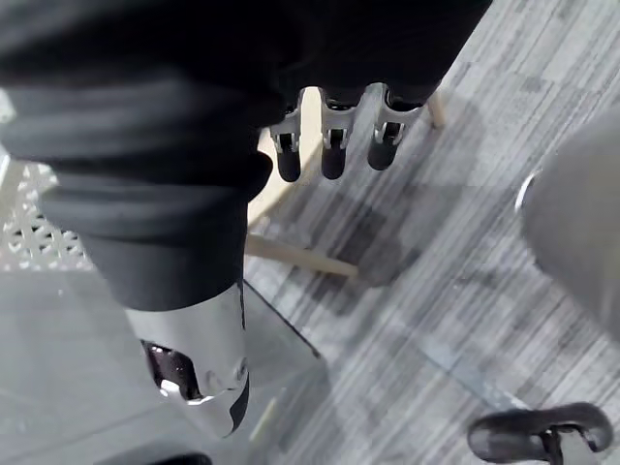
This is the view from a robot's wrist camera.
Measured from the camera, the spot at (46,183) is 35.5 centimeters away.
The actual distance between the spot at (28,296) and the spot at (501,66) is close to 86.9 centimeters.
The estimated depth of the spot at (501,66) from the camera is 55.5 centimeters.
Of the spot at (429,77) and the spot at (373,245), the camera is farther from the spot at (373,245).
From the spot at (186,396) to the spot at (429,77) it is 10.6 centimeters.
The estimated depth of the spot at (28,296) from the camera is 39.8 centimeters.
